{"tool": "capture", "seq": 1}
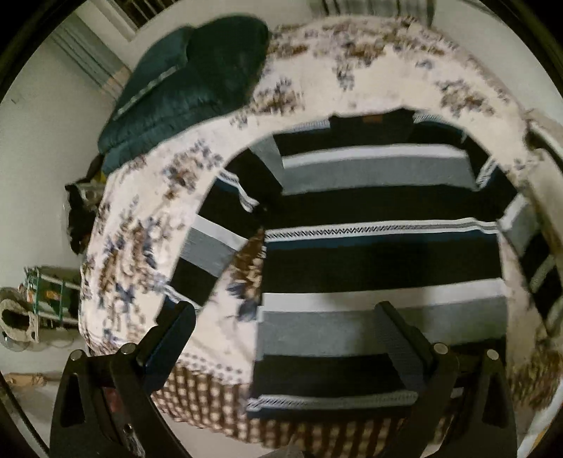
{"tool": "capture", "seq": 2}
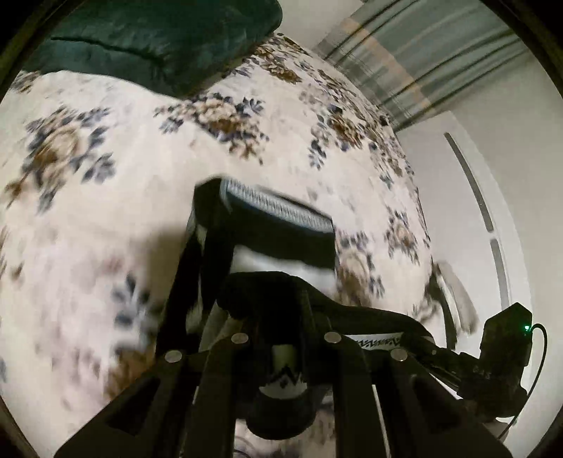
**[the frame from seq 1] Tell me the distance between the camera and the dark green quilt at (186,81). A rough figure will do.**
The estimated depth of the dark green quilt at (186,81) from the camera is 0.55 m.

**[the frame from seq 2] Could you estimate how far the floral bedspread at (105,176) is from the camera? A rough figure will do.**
The floral bedspread at (105,176) sits 0.22 m from the camera.

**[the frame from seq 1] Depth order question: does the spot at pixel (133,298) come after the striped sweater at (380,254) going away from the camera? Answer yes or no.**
yes

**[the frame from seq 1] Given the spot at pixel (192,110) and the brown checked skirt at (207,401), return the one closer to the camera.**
Out of the spot at pixel (192,110) and the brown checked skirt at (207,401), closest to the camera is the brown checked skirt at (207,401).

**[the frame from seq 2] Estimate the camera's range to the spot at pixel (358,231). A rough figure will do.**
From where the picture was taken, the spot at pixel (358,231) is about 0.51 m away.

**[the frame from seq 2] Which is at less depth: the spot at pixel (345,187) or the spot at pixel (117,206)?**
Depth-wise, of the spot at pixel (345,187) and the spot at pixel (117,206), the nearer is the spot at pixel (117,206).

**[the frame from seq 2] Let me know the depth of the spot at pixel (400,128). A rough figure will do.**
The camera sees the spot at pixel (400,128) at a depth of 1.33 m.

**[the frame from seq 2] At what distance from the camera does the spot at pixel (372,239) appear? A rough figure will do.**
The spot at pixel (372,239) sits 0.54 m from the camera.

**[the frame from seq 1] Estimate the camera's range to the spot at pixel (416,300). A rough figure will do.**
The spot at pixel (416,300) lies at roughly 0.30 m from the camera.

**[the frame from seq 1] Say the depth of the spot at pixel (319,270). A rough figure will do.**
The z-distance from the camera to the spot at pixel (319,270) is 0.37 m.

